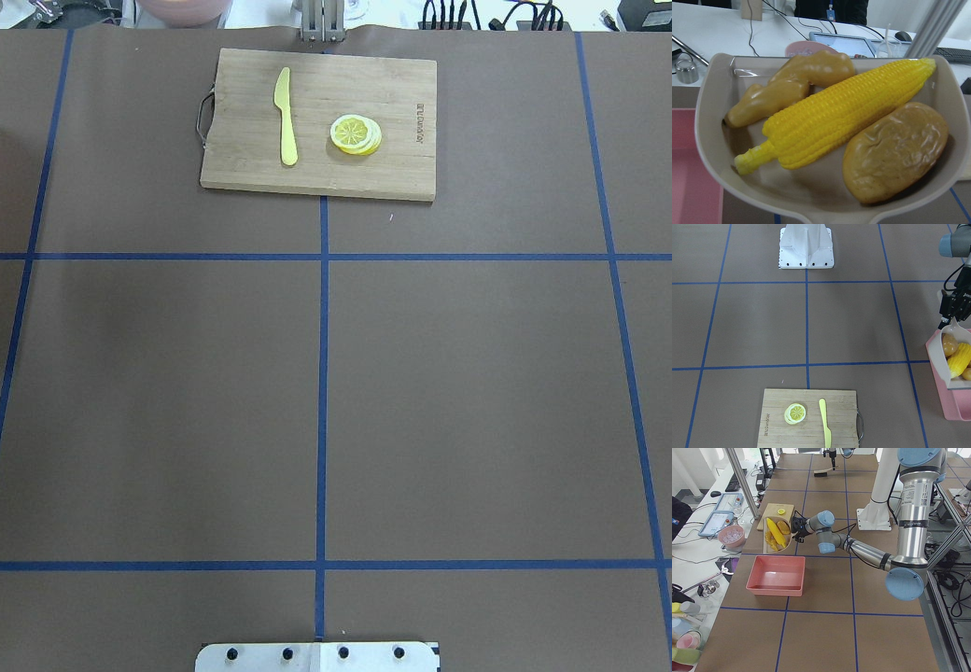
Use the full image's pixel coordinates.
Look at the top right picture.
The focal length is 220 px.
**Question:** What's the overall length of the brown potato at (896, 149)? Answer in centimeters. A rough figure will do.
**Answer:** The span of the brown potato at (896, 149) along its longest direction is 9 cm.

**Question:** Out of the brown potato at (896, 149) and the tan ginger root at (789, 88), which is closer in?
**Answer:** In the depth comparison of the brown potato at (896, 149) and the tan ginger root at (789, 88), the closer one is the brown potato.

**Question:** Okay, and how long is the yellow corn cob at (845, 121)? Answer in centimeters. A rough figure will do.
**Answer:** The longest side of the yellow corn cob at (845, 121) is approximately 20 cm.

**Question:** width check, the brown potato at (896, 149) vs 3 cm: is it wider
Yes or no?
**Answer:** Yes

**Question:** what is distance of the yellow corn cob at (845, 121) to the camera
Answer in centimeters. A rough figure will do.
**Answer:** From the lens, the yellow corn cob at (845, 121) is about 17 cm away.

**Question:** Let's figure out how wide the yellow corn cob at (845, 121) is. Answer in centimeters. A rough figure will do.
**Answer:** From the image, the width of the yellow corn cob at (845, 121) is estimated at 5 cm.

